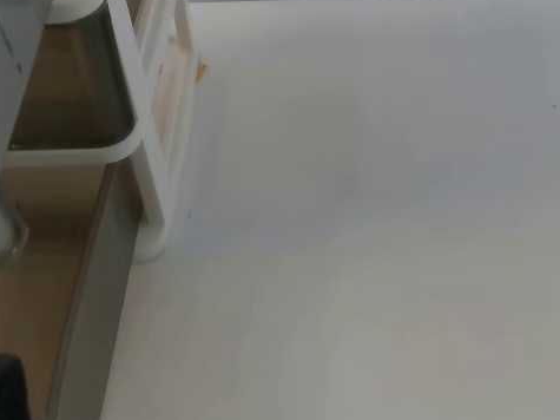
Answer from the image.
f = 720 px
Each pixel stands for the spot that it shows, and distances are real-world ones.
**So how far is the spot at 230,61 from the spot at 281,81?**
0.047 m

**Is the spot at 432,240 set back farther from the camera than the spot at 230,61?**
No

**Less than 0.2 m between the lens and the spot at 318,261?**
No

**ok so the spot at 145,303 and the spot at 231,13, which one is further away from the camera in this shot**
The spot at 231,13

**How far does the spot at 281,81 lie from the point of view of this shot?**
0.559 m

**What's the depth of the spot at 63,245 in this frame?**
0.455 m

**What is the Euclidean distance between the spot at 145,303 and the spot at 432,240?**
0.185 m

